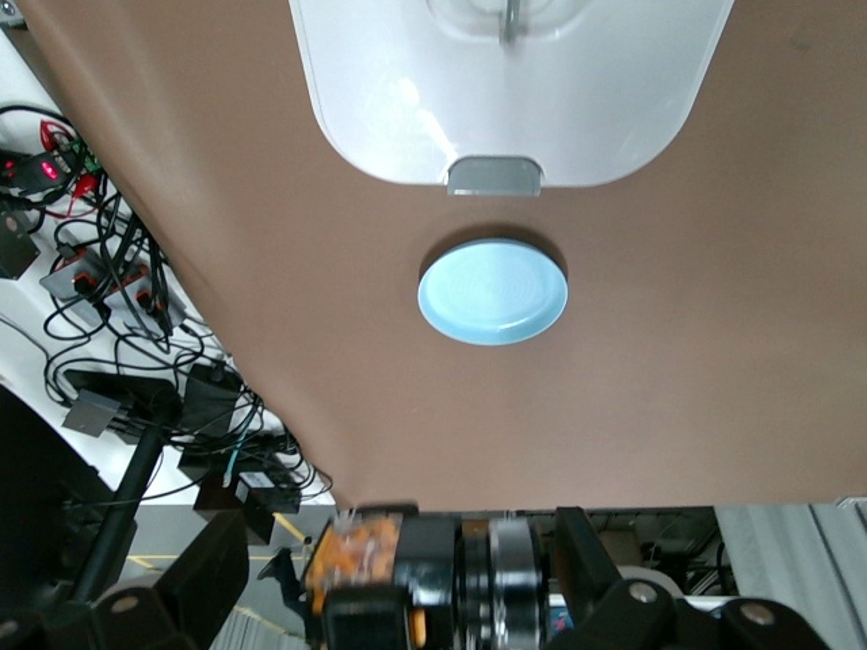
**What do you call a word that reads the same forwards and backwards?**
A palindrome

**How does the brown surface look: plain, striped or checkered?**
Plain

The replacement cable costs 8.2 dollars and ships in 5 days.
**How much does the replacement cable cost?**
The replacement cable costs 8.2 dollars.

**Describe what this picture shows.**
A brown work surface holds a light blue round dish and a shiny white item with a grey tab, with tangled black cables on the left and parts of a robot gripper along the bottom.

**How much farther forward along the tool axis is the box at (408, 110) than the fingertips? In cm, please.**
18.6

**Up or down, in the image from the gripper's camera, to point the fingers at the box at (408, 110)?**
up

